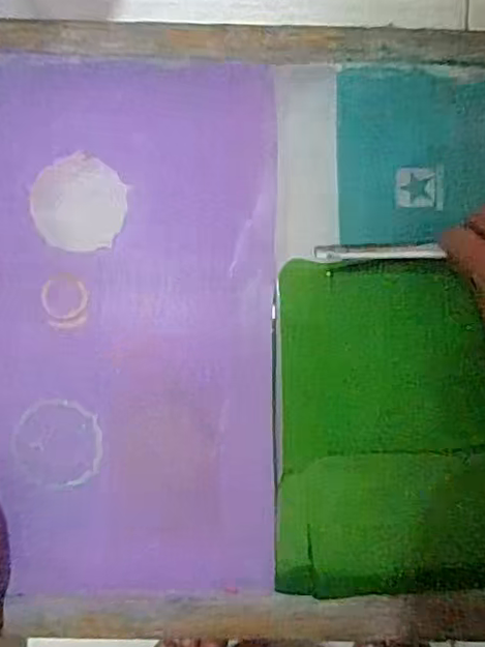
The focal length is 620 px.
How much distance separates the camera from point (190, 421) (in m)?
0.462

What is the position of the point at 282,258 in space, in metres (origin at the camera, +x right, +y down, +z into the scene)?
(0.031, -0.046, 0.457)

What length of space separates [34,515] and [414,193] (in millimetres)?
369

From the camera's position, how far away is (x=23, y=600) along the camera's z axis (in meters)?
0.462

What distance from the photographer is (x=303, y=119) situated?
1.504 feet

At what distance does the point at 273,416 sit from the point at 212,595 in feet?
0.464

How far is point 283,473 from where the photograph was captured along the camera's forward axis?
45.2cm

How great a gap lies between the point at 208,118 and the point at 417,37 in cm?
16.2

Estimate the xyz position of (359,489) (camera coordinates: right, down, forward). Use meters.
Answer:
(0.089, 0.125, 0.452)

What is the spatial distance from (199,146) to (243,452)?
0.743 ft

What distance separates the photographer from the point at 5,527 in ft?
1.530

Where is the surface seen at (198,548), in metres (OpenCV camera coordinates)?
(-0.032, 0.170, 0.460)

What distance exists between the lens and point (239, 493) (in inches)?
17.97

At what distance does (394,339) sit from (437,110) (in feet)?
0.555

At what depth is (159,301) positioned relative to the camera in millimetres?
467

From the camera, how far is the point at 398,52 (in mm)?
452

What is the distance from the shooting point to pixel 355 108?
456 mm

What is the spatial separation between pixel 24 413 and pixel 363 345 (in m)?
0.256
